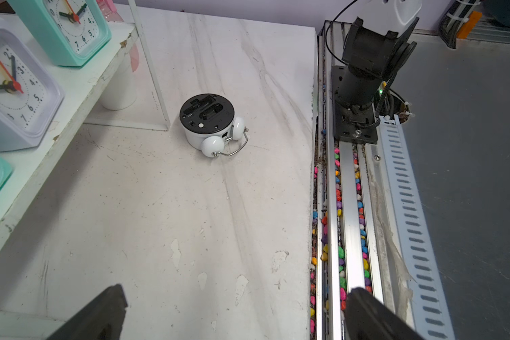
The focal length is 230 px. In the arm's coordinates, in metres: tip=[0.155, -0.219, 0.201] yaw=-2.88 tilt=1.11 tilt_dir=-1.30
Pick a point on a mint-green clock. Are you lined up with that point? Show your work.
Mint-green clock: pixel (51, 0)
Where the gripper would land if it went straight down: (242, 331)
Offset right in the picture ≈ -0.155 m
Offset up in the picture ≈ 0.204 m
Picture right, in the arm's axes = (cos(yaw), sin(yaw)) = (cos(-2.88), sin(-2.88)) = (-0.966, -0.259)
Picture up, in the arm's axes = (-sin(yaw), cos(yaw)) = (0.259, -0.966)
Move = offset right × picture right + offset up × picture up = -0.155 × (-0.966, -0.259) + 0.204 × (0.259, -0.966) = (0.203, -0.157) m
Target = tip + move = (0.155, -0.219) + (0.203, -0.157) = (0.358, -0.376) m
Distance to move = √(0.203² + (-0.157)²) = 0.257 m
Lined up (within 0.02 m)? 0.257 ≥ 0.02, so no
